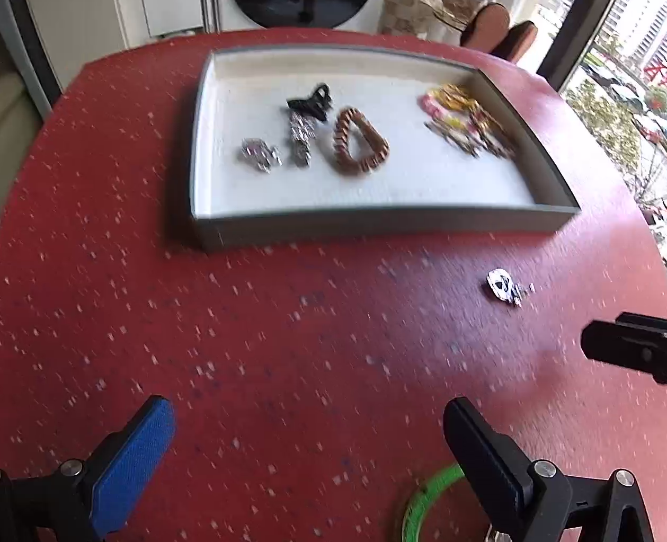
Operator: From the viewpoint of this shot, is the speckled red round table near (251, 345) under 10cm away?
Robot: no
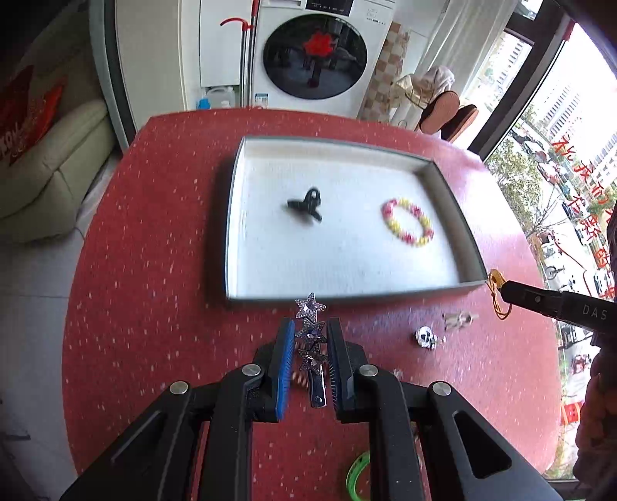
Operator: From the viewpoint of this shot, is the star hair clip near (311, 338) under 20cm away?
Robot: yes
